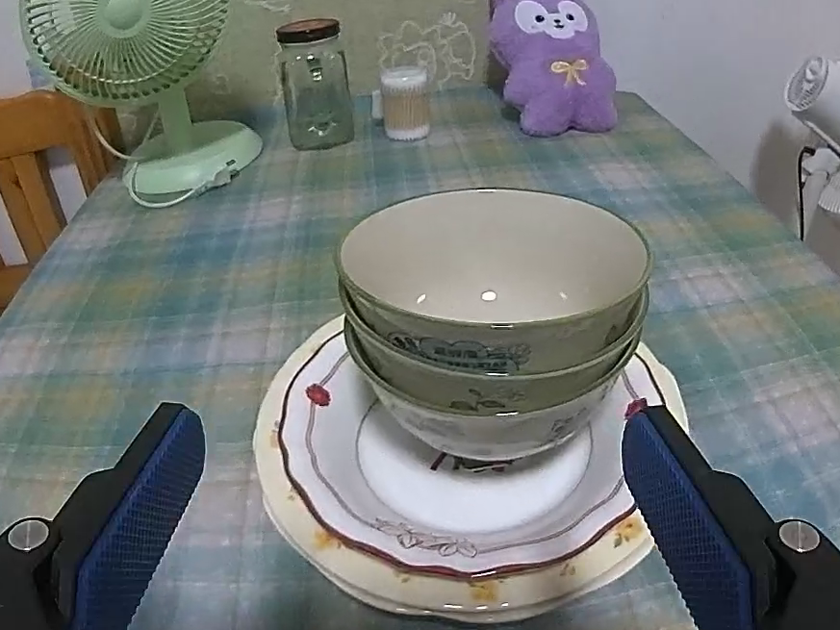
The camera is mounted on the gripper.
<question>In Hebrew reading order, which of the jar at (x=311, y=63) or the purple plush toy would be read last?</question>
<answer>the jar</answer>
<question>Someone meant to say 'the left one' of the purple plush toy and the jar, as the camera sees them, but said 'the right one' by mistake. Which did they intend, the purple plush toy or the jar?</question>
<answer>the jar</answer>
